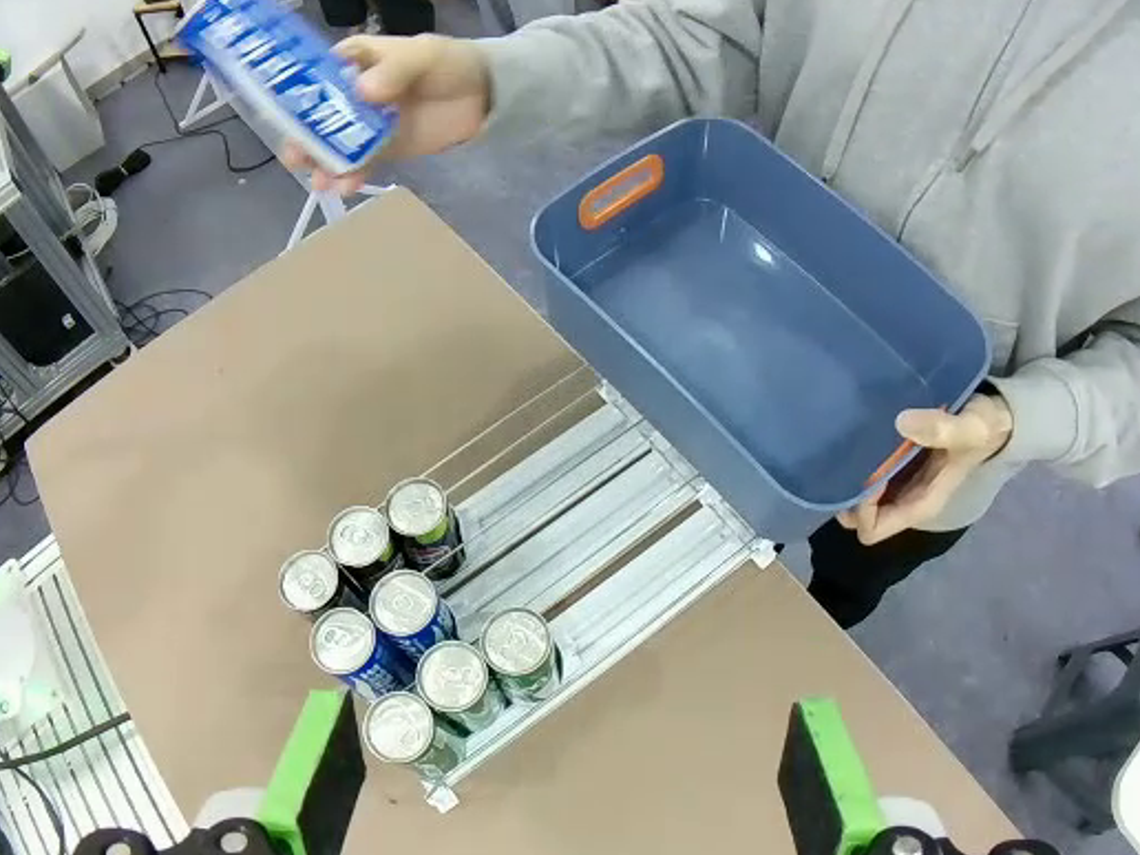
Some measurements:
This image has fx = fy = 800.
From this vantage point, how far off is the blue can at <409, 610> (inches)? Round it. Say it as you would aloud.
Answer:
twenty-three inches
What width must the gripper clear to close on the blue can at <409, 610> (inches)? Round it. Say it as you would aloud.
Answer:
two inches
